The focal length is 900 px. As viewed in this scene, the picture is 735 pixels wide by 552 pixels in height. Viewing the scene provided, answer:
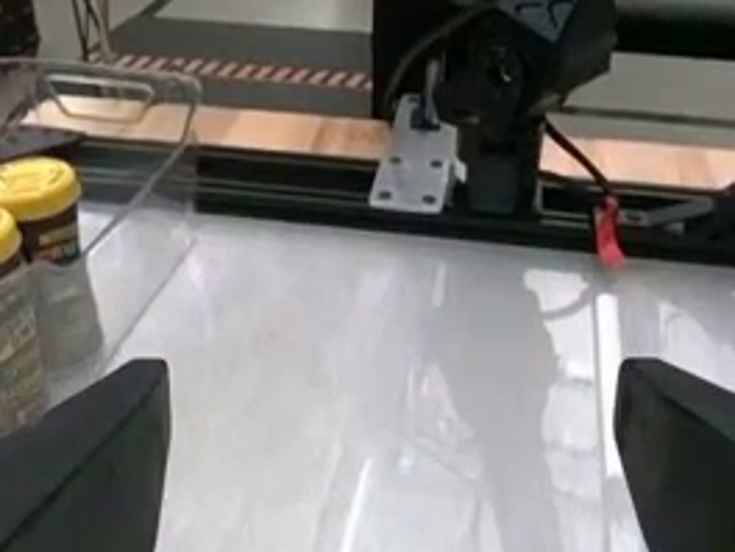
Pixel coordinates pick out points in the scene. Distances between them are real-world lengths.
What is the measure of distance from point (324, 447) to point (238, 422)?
0.047 m

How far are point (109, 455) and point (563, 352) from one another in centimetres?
45.1

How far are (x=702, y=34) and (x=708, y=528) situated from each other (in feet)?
2.912

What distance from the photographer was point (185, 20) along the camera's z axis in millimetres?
3357

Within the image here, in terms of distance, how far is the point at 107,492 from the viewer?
8.2cm

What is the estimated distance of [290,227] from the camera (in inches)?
24.13

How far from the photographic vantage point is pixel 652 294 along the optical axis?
561mm

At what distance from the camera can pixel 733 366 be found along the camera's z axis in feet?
1.668

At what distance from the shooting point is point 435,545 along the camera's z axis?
40.1 cm

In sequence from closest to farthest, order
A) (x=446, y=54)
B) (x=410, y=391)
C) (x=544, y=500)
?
(x=544, y=500) → (x=410, y=391) → (x=446, y=54)

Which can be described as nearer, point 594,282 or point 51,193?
point 51,193

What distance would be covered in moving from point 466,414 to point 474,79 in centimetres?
21.5

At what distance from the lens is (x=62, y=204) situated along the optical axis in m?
0.436

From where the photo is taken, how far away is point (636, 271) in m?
0.581

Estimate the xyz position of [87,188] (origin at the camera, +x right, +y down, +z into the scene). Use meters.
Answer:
(-0.200, -0.063, 0.632)

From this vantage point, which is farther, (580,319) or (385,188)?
(385,188)

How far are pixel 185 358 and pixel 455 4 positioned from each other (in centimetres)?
54.9

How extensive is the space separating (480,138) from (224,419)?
0.257m

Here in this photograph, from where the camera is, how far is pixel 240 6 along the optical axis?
11.437 ft

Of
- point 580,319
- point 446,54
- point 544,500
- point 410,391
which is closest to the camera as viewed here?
point 544,500

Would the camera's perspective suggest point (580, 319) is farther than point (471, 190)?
No

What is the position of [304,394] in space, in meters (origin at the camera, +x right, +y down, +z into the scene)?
(-0.034, 0.062, 0.477)

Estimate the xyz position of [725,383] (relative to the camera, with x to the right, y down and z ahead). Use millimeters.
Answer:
(191, 57, 497)
